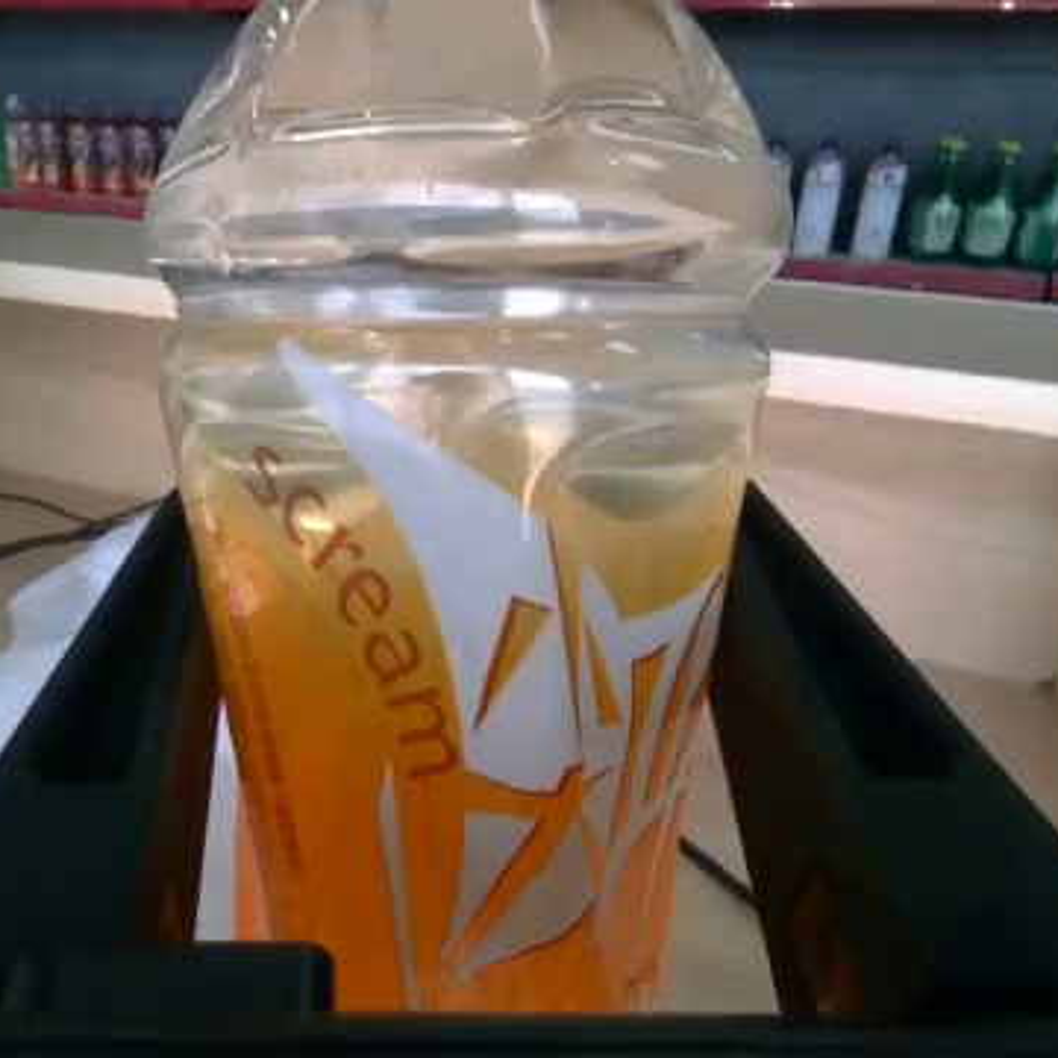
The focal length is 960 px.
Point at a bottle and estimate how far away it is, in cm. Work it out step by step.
Pixel: (880, 204)
Endpoints: (868, 257), (894, 142)
Span in the image = √((894 − 868)² + (257 − 142)²) = 118 px
Physical span ≈ 20.1 cm
Depth = focal length × physical span ÷ span in the image = 960 × 20.1 ÷ 118 = 163.5 cm
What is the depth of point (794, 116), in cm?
174.5
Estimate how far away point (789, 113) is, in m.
1.744
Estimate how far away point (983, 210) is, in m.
1.543
